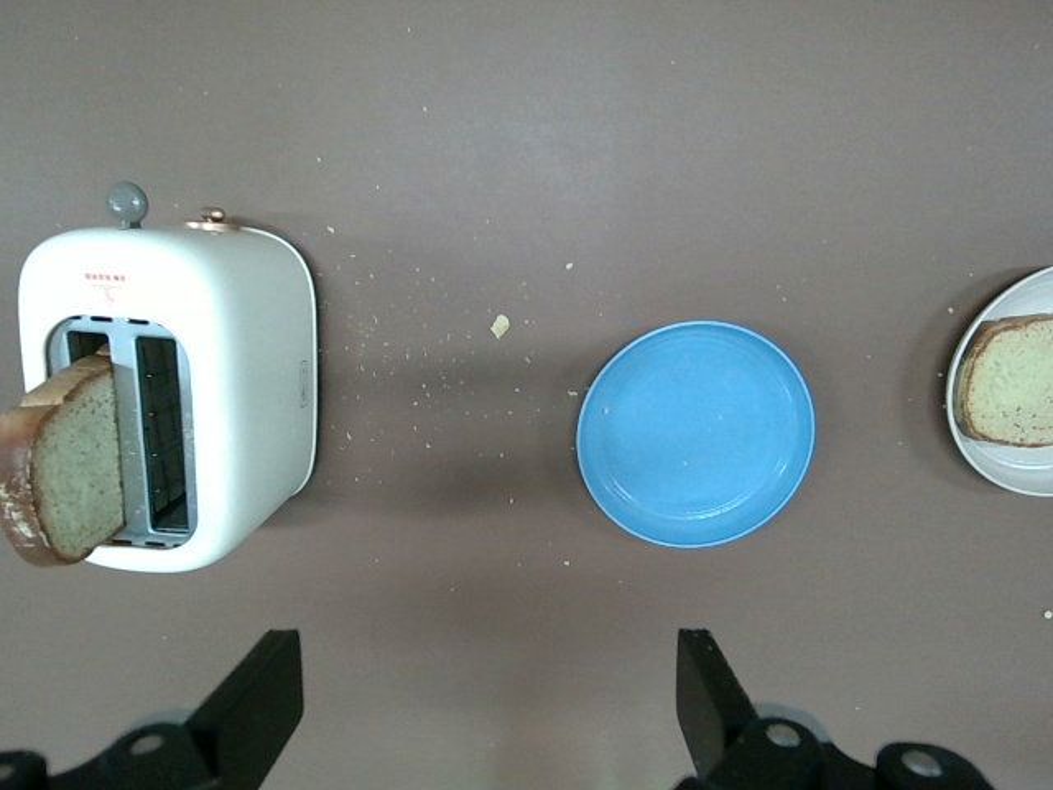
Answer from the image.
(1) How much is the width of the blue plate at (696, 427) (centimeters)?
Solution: 19.7cm, roughly.
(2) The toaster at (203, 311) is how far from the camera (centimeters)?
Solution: Roughly 37.7cm.
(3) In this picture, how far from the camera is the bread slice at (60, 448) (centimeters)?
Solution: The bread slice at (60, 448) sits about 34.6cm away.
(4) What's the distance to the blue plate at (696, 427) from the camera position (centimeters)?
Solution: That's 54.7cm.
